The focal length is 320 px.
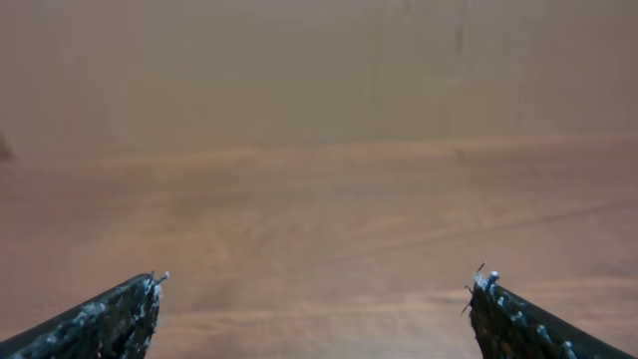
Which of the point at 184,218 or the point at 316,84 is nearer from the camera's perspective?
the point at 184,218

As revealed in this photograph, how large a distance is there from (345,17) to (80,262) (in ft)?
1.656

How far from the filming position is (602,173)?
503mm

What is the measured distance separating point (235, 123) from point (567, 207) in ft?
1.744

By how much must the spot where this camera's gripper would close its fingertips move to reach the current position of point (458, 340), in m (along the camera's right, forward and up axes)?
(0.115, 0.170, -0.099)

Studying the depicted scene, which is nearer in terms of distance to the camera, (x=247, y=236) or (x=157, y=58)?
(x=247, y=236)

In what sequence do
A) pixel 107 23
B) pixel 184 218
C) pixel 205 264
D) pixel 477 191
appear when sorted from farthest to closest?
pixel 107 23
pixel 477 191
pixel 184 218
pixel 205 264

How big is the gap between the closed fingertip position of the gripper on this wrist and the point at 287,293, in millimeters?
232

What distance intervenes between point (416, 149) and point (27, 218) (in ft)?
1.987

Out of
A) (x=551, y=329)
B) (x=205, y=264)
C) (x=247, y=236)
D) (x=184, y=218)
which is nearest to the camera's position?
(x=551, y=329)

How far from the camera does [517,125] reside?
2.150ft

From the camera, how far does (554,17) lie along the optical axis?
56.1cm

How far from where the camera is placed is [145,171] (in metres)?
0.548

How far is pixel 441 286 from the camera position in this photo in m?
0.315

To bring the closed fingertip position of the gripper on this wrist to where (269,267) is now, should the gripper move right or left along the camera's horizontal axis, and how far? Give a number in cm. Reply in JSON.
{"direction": "left", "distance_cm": 5.3}

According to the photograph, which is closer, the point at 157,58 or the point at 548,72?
the point at 157,58

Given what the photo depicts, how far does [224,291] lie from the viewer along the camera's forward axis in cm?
31.7

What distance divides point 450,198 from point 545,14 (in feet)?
1.298

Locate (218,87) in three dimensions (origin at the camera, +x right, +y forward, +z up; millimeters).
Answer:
(-177, 564, 162)

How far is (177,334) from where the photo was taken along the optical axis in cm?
27.7

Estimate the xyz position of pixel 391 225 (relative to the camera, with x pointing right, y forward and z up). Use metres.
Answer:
(0.088, 0.400, -0.056)

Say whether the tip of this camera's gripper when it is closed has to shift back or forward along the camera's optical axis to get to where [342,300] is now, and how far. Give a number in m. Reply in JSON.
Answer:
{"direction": "forward", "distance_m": 0.208}

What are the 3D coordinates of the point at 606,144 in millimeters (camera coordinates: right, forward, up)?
(534, 598, 67)

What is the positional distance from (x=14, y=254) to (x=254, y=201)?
0.922ft

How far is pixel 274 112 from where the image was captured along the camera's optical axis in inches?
23.43

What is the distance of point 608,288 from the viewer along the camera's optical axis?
30.7 centimetres

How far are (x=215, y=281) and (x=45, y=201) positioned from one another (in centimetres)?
33.6
